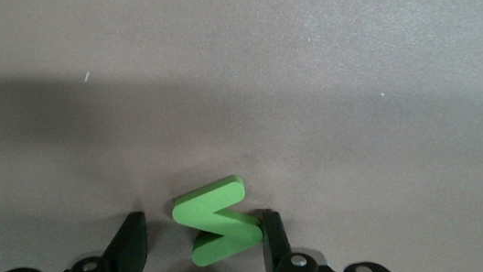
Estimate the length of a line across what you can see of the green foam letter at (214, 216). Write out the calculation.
Real size ~ 3.1 cm
Endpoints: (203, 188), (231, 254)
Apparent size = sqrt((231 - 203)**2 + (254 - 188)**2) = 72 px
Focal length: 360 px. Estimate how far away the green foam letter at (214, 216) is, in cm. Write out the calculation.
Distance = focal length * real size / apparent size = 360 * 3.1 / 72 = 15.5 cm
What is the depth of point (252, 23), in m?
0.149
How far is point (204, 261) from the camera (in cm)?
15.0
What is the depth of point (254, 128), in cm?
15.3
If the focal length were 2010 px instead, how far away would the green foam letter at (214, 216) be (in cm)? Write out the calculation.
Distance = focal length * real size / apparent size = 2010 * 3.1 / 72 = 86.5 cm
